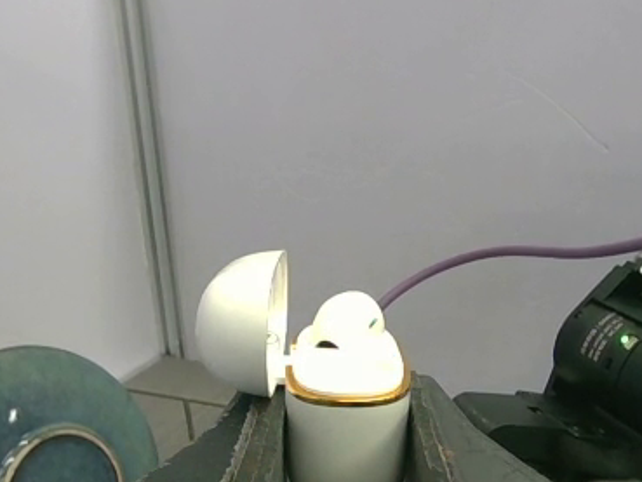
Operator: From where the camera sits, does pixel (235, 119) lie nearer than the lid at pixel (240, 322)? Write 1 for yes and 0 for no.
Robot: 0
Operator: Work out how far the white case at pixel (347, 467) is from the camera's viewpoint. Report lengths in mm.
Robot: 113
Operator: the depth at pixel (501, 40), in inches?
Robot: 28.8
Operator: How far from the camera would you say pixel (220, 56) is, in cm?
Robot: 88.5
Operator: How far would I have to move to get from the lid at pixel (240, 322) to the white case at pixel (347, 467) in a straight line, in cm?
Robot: 3.0
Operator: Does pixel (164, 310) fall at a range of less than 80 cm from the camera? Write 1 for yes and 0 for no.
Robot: 0
